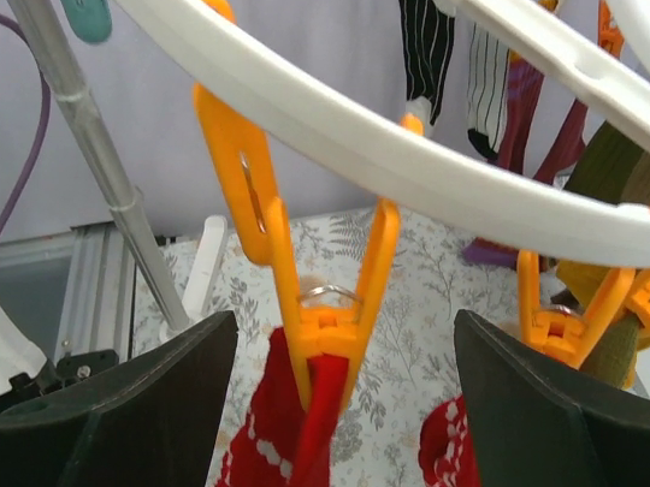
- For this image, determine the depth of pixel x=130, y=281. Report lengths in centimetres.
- Approximately 65.5 cm
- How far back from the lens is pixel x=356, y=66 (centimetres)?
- Approximately 57.6 cm
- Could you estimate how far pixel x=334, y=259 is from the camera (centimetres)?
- Approximately 65.7 cm
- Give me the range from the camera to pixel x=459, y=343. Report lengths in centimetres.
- Approximately 14.4 cm
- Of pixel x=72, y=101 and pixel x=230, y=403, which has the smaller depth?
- Pixel x=72, y=101
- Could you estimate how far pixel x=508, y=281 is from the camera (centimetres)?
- Approximately 61.8 cm
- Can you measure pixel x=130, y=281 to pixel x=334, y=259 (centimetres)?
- Approximately 27.9 cm
